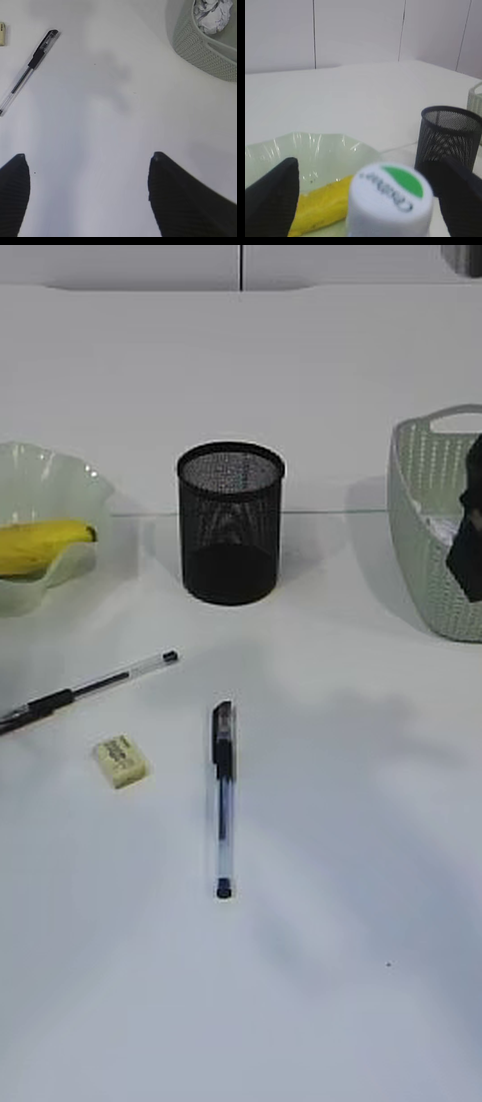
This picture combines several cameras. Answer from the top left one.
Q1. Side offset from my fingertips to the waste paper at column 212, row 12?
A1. 177 millimeters to the right

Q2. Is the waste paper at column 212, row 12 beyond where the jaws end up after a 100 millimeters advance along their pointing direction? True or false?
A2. True

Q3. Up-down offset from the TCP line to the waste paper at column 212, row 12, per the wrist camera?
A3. 56 millimeters up

